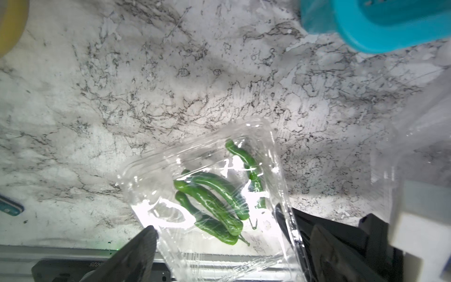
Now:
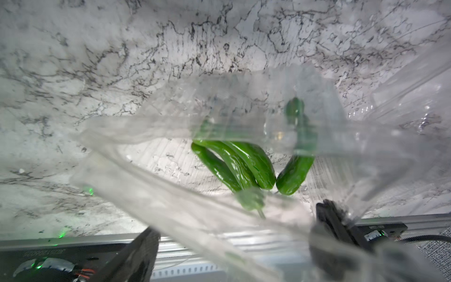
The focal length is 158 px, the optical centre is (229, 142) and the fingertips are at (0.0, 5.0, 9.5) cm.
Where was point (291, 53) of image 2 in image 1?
[319, 97]
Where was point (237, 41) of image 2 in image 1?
[280, 91]
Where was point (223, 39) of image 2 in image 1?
[270, 90]
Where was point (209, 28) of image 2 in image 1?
[262, 83]
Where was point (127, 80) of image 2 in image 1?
[204, 117]
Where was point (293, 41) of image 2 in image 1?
[320, 89]
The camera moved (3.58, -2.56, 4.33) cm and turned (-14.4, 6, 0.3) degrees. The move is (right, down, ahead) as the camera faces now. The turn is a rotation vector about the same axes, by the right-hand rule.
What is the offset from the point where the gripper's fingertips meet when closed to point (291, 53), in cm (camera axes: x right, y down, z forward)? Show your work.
Match in image 1: (319, 97)
Lens distortion: small
Corrected for the turn = (319, 97) rotated by (14.4, -6, -0.3) degrees = (306, 53)
Parallax in x = 306 − 291 = 15 px
Pixels from centre = 306 − 229 = 77 px
Depth = (focal length × move right − pixels from centre × move ahead) ÷ parallax = (158 × 3.58 − 77 × 4.33) ÷ 15 = (565.64 − 333.41) ÷ 15 = 232.23 ÷ 15 = 15.5 cm
Right of the camera ≈ 6.1 cm
Down from the camera ≈ -8.2 cm
Offset = (right, down, depth) − fingertips = (6.1, -8.2, 15.5) − (0.0, 5.0, 9.5) = (6.1, -13.2, 6.0) cm
Between the fingers? no
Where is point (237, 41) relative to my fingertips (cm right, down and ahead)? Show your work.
Match in image 1: (280, 91)
Lens distortion: small
Corrected for the turn = (280, 91) rotated by (14.4, -6, -0.3) degrees = (267, 44)
Parallax in x = 267 − 237 = 30 px
Pixels from centre = 267 − 229 = 38 px
Depth = (focal length × move right − pixels from centre × move ahead) ÷ parallax = (158 × 3.58 − 38 × 4.33) ÷ 30 = (565.64 − 164.54) ÷ 30 = 401.1 ÷ 30 = 13.4 cm
Right of the camera ≈ 0.7 cm
Down from the camera ≈ -8.1 cm
Offset = (right, down, depth) − fingertips = (0.7, -8.1, 13.4) − (0.0, 5.0, 9.5) = (0.7, -13.1, 3.9) cm
Between the fingers? no
